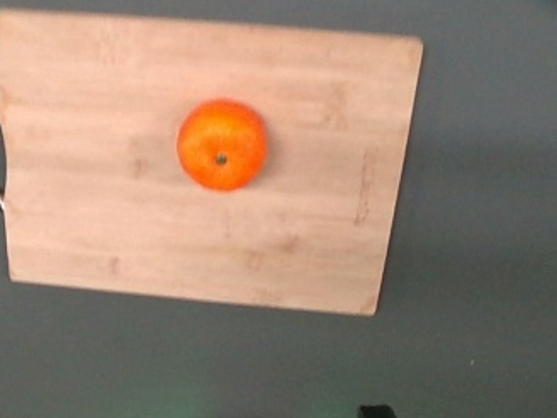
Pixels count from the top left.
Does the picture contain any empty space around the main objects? Yes, it does.
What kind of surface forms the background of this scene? The background is a plain, dark grey surface.
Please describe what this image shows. The image shows a single round orange fruit resting on a light wooden cutting board, which lies on a dark grey surface.
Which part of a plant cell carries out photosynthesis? The chloroplast.
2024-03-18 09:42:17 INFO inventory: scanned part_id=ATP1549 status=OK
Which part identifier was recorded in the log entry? The recorded part identifier is ATP1549.
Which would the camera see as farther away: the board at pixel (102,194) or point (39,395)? point (39,395)
